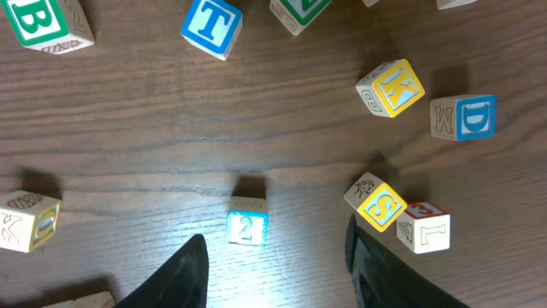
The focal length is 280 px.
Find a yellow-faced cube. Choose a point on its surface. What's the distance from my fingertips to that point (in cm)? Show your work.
Where the fingertips would meet: at (270, 254), depth: about 9.5 cm
Yellow-faced cube: at (29, 210), depth: about 18.9 cm
Ahead = object depth - fingertip depth = 18.9 - 9.5 = 9.4 cm
Right of the fingertips: about -16.6 cm
Down from the fingertips: about 0.5 cm
Distance = sqrt(ahead^2 + right^2 + down^2) = sqrt(9.4^2 + (-16.6)^2 + 0.5^2) = 19.1 cm
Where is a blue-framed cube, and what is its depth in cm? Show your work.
Pixel: (462, 115)
Edge pixels: (463, 95), (463, 140)
Apparent size = 140 - 95 = 45 px
Real size: about 3.3 cm
Depth = focal length * real size / apparent size = 280 * 3.3 / 45 = 20.5 cm
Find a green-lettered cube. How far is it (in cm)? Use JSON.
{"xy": [48, 21], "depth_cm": 16.1}
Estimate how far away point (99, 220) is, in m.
0.220
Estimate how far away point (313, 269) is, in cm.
24.7
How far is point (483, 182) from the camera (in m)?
0.245
